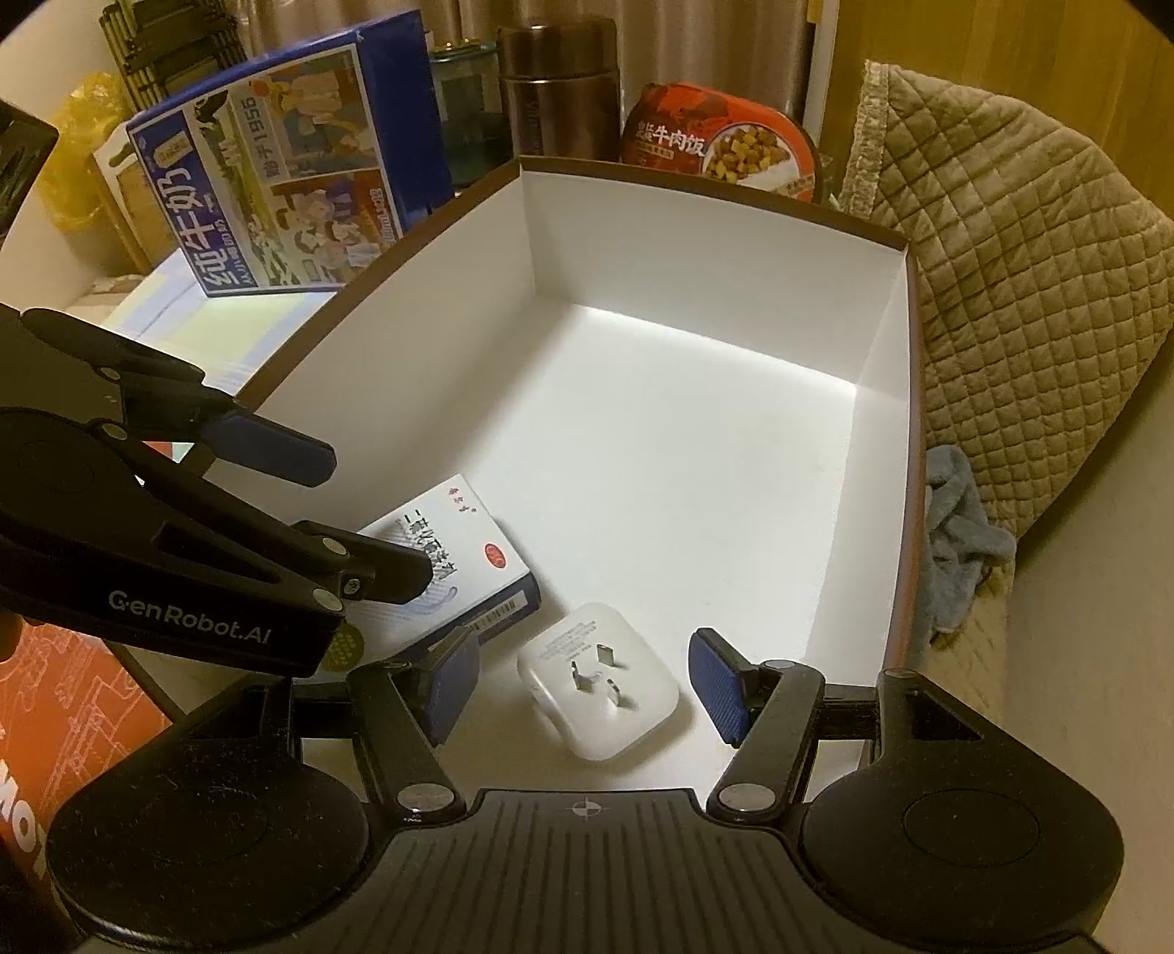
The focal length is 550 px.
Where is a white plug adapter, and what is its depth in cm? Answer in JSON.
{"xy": [588, 671], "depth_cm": 20.9}
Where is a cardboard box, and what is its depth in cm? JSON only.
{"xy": [295, 164], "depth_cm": 31.0}
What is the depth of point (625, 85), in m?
1.07
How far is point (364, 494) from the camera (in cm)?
27.2
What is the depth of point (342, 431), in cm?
24.6
